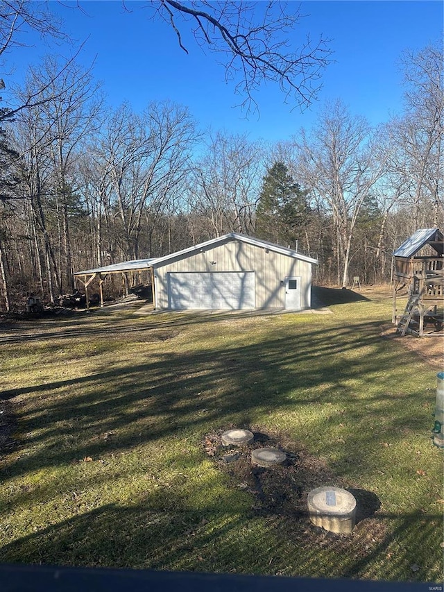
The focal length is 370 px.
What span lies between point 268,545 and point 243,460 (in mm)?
1389

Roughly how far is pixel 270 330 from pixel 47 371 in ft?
24.3

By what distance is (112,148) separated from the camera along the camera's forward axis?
29.8 meters

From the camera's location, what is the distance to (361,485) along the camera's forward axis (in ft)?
12.8

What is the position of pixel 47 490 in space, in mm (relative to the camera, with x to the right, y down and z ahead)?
(-1845, 2054, 3957)

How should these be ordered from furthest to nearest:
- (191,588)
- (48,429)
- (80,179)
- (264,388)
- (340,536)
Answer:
(80,179) > (264,388) > (48,429) > (340,536) > (191,588)

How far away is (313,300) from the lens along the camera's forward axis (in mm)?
21969

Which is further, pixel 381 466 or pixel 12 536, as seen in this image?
pixel 381 466

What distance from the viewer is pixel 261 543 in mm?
3125

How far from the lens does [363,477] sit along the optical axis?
13.3ft

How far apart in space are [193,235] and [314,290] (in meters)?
20.2

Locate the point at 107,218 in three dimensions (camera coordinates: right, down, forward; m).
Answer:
(-10.18, -6.87, 33.38)

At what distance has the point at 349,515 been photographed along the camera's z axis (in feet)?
10.7

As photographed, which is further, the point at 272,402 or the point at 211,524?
the point at 272,402

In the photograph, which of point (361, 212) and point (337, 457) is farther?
point (361, 212)

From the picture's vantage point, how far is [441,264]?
12.8m

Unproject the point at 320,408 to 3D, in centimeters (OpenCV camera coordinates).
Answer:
(157, 180, 599)

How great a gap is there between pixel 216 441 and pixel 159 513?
1.52 m

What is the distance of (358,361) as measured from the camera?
28.5ft

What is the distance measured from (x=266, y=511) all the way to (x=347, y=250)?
27999 millimetres

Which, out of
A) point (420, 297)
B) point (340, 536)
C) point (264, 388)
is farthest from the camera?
point (420, 297)

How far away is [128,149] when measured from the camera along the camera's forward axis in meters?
30.7

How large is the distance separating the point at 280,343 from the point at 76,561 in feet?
28.3
